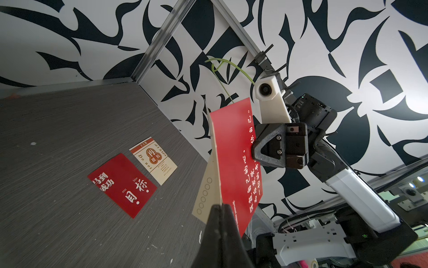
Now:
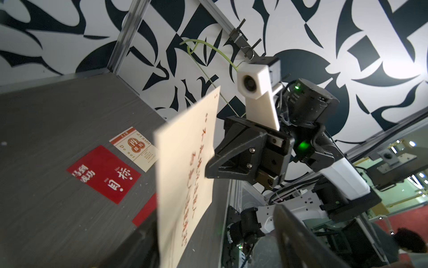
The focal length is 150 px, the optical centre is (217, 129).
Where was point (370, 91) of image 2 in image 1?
[392, 123]
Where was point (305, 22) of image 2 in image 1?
[330, 52]
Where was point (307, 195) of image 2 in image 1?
[330, 226]
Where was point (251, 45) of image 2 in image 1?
[275, 69]
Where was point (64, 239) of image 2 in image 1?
[79, 253]
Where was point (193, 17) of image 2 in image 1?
[220, 38]
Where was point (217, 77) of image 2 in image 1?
[237, 95]
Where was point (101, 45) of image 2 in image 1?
[130, 56]
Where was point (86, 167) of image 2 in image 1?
[106, 175]
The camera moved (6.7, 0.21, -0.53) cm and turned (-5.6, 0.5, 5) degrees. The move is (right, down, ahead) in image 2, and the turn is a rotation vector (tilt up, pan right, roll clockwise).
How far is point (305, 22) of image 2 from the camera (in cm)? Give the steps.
Same point in image 1: (330, 52)
Lens distortion: small, but non-square pixels can throw off triangulation
Estimated depth ≈ 50.1 cm
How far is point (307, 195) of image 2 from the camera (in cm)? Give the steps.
Same point in image 1: (330, 226)
Lens distortion: small, but non-square pixels can throw off triangulation
Estimated depth ≈ 45.3 cm
